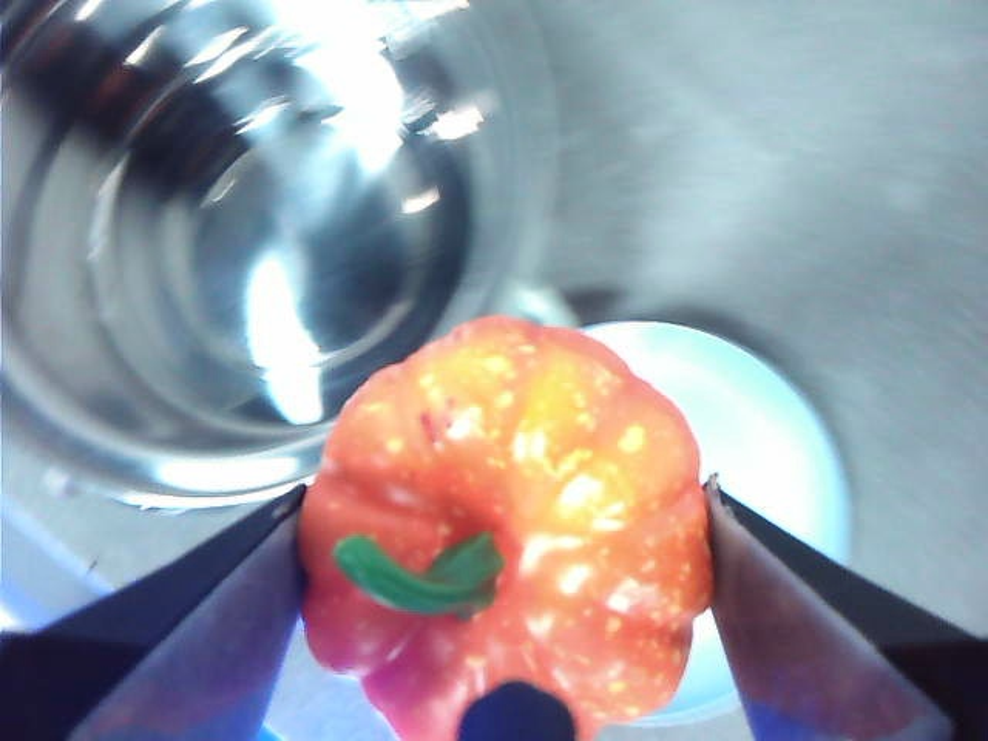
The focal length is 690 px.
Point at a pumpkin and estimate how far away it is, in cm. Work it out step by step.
Position in the image: (510, 525)
Endpoints: (301, 528), (706, 528)
Apparent span = 706 - 301 = 405 px
True span: about 6.7 cm
Depth = focal length * true span / apparent span = 690 * 6.7 / 405 = 11.4 cm
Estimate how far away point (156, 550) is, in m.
0.385
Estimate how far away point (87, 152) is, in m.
0.312
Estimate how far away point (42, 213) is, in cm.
30.1
